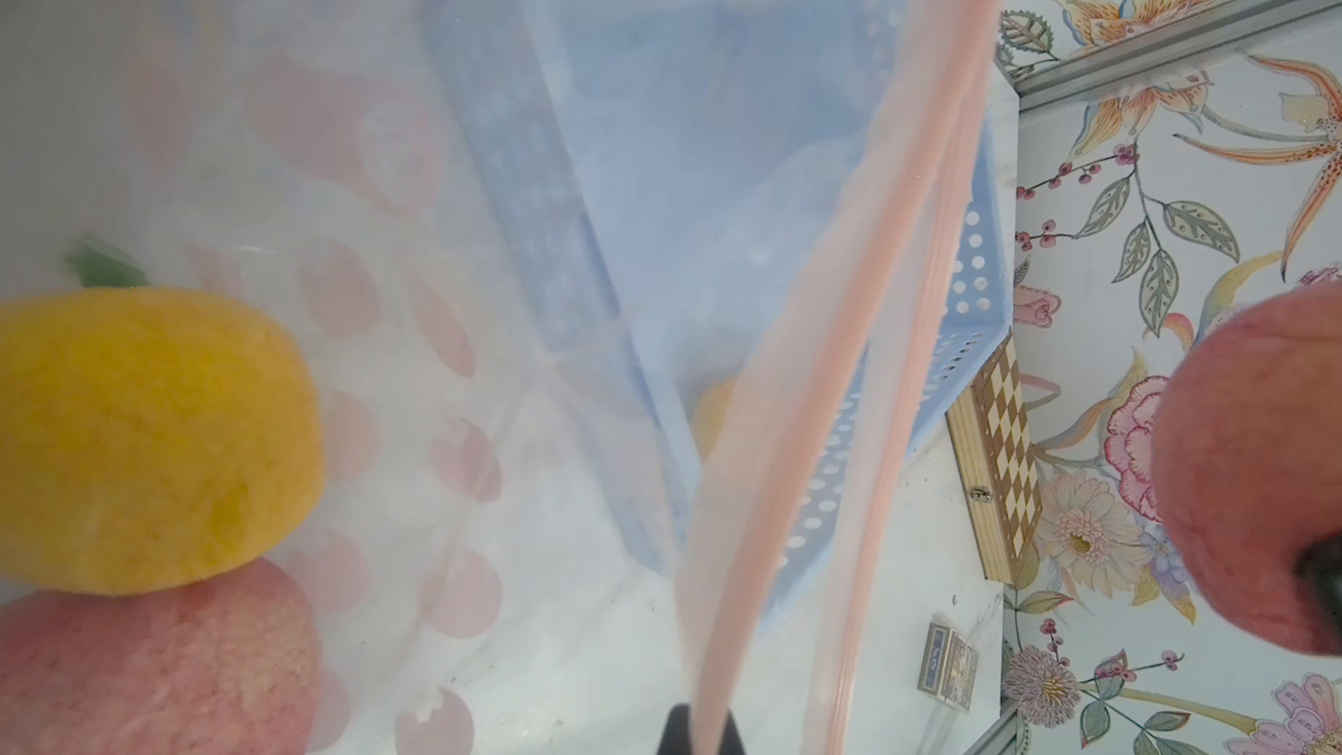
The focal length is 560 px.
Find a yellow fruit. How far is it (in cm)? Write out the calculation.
Location: (120, 464)
Edges: (113, 289), (122, 594)
Apparent size = √((122 − 113)² + (594 − 289)²) = 305 px
Actual size ≈ 6.3 cm
Depth = focal length × actual size / apparent size = 560 × 6.3 / 305 = 11.6 cm
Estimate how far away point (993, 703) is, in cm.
65.5
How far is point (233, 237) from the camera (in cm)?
16.5
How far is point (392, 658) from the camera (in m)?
0.20
